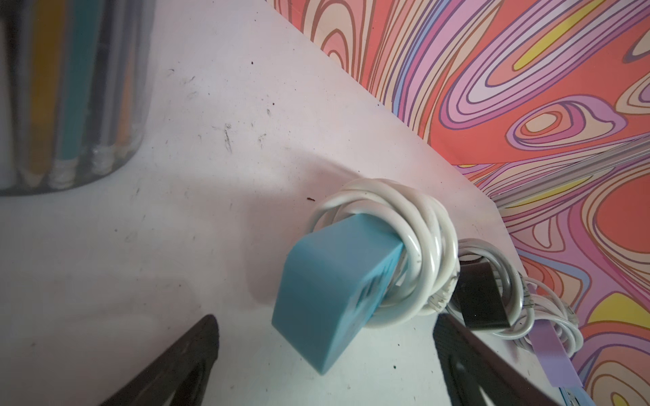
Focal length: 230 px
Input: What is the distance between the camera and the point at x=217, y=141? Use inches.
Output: Its depth is about 5.7 in.
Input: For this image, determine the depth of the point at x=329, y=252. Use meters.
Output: Depth: 0.094 m.
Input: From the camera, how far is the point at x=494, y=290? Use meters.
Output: Roughly 0.184 m.
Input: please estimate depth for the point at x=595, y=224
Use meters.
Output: It's roughly 0.586 m from the lens.
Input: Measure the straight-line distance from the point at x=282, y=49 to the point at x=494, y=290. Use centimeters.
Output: My estimate is 29.2 cm.
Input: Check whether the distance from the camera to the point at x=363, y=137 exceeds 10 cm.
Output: Yes
